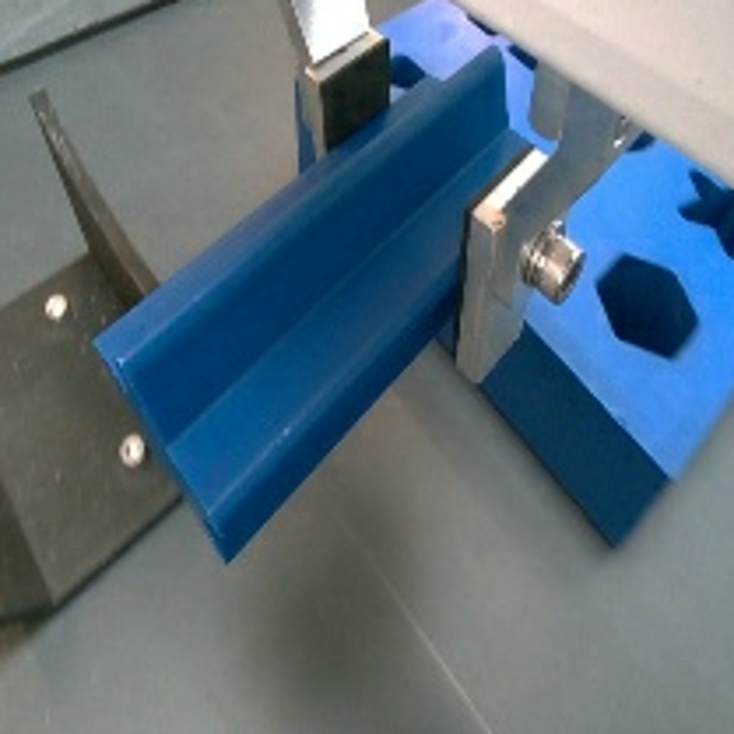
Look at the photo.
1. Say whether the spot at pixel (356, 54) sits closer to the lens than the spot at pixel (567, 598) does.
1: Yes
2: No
1: Yes
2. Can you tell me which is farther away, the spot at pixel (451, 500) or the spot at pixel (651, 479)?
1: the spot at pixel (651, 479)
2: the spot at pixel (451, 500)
2: the spot at pixel (451, 500)
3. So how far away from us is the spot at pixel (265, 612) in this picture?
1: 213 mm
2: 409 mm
1: 213 mm
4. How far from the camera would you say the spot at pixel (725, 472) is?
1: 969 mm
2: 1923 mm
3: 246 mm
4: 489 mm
3: 246 mm
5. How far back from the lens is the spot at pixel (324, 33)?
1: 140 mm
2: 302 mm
1: 140 mm
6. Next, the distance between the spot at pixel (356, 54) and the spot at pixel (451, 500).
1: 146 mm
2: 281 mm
1: 146 mm
